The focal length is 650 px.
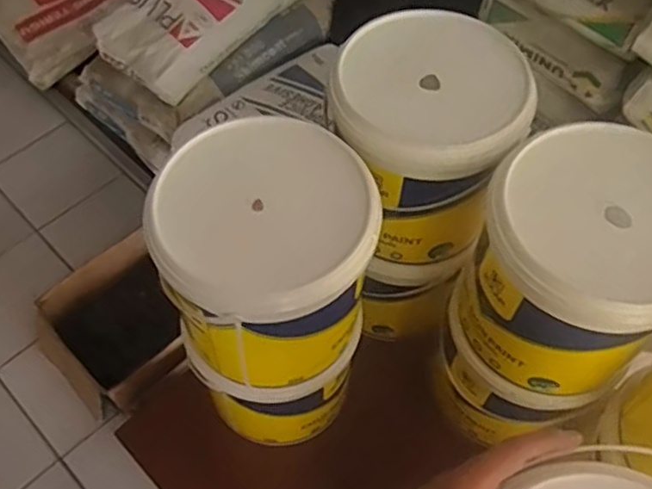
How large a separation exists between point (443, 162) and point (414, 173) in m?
0.03

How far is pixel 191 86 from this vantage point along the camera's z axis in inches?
62.45

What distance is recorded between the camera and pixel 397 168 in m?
0.57

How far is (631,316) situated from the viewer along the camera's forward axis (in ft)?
1.55

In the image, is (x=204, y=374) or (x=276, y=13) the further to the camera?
(x=276, y=13)

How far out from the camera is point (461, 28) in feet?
2.03

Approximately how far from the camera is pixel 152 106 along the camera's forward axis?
1662mm

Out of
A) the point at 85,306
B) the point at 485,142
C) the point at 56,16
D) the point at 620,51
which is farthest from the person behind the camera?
the point at 56,16

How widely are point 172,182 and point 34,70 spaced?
1576 mm

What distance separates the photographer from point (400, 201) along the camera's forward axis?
0.60m

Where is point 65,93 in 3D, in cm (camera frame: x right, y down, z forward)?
(-75.9, -44.0, 190.6)

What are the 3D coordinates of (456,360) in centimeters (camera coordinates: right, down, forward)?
(14.3, 12.7, 71.1)

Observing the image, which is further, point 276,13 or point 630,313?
point 276,13

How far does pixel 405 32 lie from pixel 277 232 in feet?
0.81

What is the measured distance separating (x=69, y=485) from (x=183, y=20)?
106.3cm

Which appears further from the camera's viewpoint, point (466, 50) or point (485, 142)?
point (466, 50)

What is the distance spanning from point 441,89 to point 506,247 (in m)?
0.17

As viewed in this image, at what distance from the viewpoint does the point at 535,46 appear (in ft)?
4.33

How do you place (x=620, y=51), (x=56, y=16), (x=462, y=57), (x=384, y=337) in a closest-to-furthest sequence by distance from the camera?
1. (x=462, y=57)
2. (x=384, y=337)
3. (x=620, y=51)
4. (x=56, y=16)

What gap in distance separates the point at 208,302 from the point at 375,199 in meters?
0.15

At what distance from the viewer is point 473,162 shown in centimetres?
56.5

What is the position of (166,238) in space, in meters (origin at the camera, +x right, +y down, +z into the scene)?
(-0.118, -0.004, 0.480)

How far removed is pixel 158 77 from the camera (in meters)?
1.51
